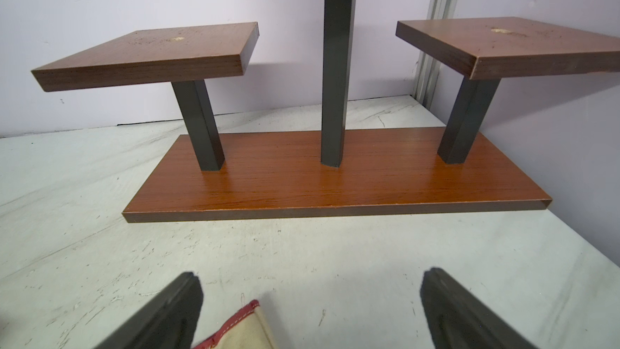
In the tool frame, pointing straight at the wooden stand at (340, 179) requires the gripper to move down.
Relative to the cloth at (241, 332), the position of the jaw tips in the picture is higher.
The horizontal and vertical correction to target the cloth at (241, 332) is 0.05 m to the left and 0.09 m down.
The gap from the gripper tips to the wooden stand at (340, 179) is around 0.20 m.
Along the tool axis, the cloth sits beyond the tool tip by 0.03 m.
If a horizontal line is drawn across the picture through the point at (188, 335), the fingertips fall above it.
